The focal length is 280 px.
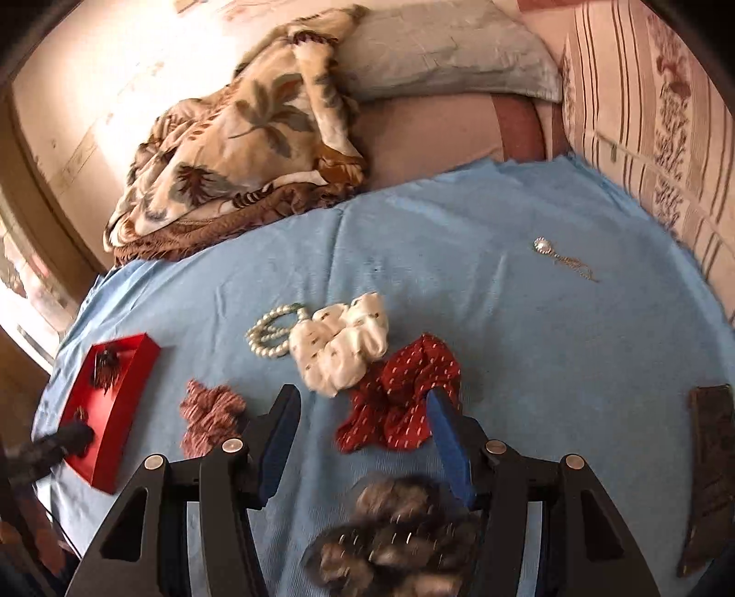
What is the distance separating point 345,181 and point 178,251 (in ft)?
1.35

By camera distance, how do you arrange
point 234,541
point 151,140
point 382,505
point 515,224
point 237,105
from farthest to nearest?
point 151,140 > point 237,105 > point 515,224 > point 382,505 > point 234,541

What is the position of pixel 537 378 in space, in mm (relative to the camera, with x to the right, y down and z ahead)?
(129, 45, 177)

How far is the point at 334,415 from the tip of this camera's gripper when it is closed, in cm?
9.4

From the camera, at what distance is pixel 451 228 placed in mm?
314

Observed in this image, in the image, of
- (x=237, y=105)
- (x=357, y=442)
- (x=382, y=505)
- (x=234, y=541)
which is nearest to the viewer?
(x=234, y=541)

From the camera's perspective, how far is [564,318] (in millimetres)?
197

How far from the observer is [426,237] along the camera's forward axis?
0.32m

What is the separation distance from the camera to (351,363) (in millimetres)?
187

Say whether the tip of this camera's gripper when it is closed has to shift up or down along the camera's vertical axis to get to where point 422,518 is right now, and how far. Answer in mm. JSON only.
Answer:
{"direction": "down", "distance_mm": 61}

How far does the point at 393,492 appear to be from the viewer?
0.417 feet

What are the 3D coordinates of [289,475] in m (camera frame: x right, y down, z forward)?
(-0.056, 0.121, 0.186)

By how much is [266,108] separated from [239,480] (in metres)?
0.48

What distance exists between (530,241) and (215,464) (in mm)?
323

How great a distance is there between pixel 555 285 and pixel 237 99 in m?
0.53

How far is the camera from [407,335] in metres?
0.24

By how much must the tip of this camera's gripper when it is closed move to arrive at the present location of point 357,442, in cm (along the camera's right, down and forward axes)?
(-0.5, 4.2, 3.4)

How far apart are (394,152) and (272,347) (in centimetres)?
37.7

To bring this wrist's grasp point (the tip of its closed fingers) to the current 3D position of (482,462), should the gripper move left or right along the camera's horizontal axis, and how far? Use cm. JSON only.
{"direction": "right", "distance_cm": 3.4}

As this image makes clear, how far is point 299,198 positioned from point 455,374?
1.351 ft

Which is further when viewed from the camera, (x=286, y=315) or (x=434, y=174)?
(x=434, y=174)

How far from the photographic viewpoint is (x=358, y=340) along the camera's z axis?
0.19 meters

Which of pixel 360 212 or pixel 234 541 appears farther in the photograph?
pixel 360 212

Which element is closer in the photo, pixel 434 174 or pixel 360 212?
pixel 360 212

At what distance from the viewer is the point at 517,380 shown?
18.2cm

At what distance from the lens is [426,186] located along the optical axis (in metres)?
0.41

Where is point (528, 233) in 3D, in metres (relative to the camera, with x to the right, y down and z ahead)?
(0.187, -0.095, 0.270)
